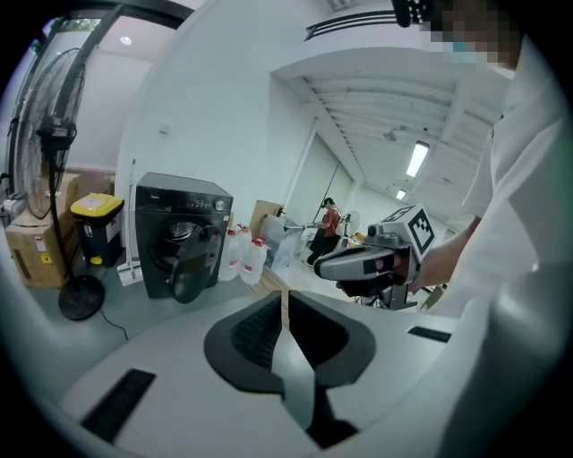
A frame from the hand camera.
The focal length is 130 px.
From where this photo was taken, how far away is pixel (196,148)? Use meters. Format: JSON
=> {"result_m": 1.10}
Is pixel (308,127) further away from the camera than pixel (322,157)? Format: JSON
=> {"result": false}
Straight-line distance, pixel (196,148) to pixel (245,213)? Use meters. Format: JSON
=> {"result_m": 1.08}
